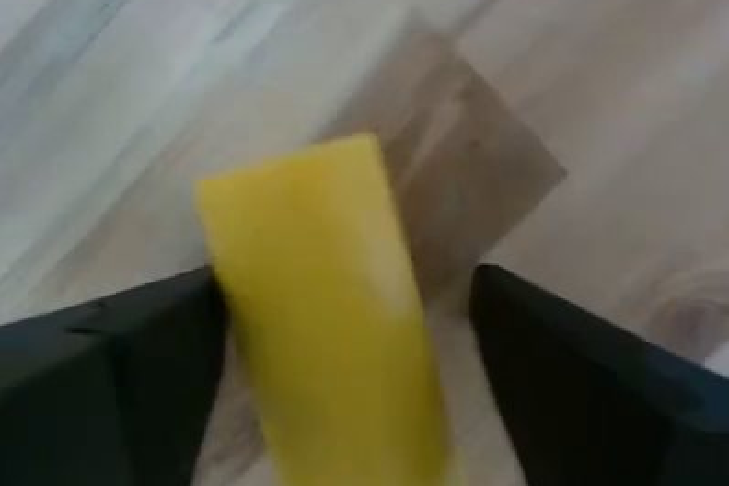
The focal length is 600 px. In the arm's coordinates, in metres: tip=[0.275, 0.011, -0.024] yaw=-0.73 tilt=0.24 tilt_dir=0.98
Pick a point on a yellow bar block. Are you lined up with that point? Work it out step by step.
Yellow bar block: at (330, 315)
Going straight down, the gripper lands at: (353, 297)
Error right in the image ≈ -0.005 m
Error up in the image ≈ 0.006 m, ignoring height (the point only appears below the landing spot because of the viewpoint)
Image right, in the arm's axes = (cos(yaw), sin(yaw)) = (cos(-0.73), sin(-0.73)) = (0.745, -0.667)
Image up, in the arm's axes = (-sin(yaw), cos(yaw)) = (0.667, 0.745)
Move = error right · image right + error up · image up = -0.005 · (0.745, -0.667) + 0.006 · (0.667, 0.745) = (0.000, 0.008) m
Target = tip + move = (0.275, 0.011) + (0.000, 0.008) = (0.275, 0.019) m
Length of the move = √(0.000² + 0.008²) = 0.008 m
Lined up (within 0.02 m)? 0.008 < 0.02, so yes
